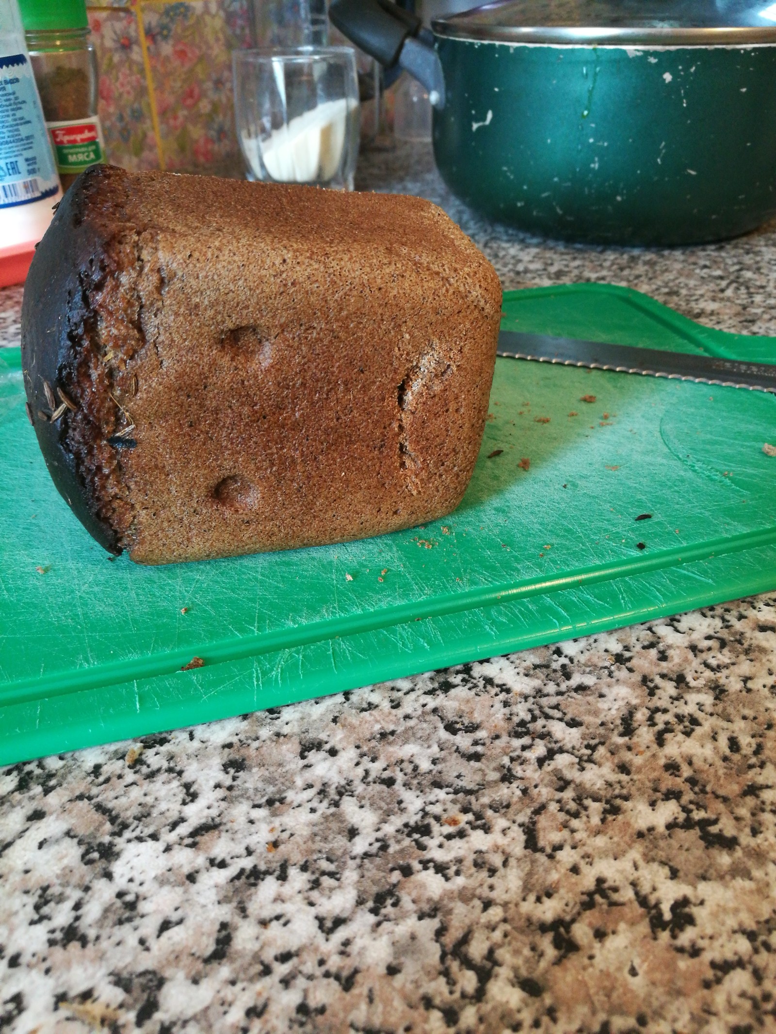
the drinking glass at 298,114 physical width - 7.1 centimetres.
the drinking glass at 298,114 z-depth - 63.6 centimetres.
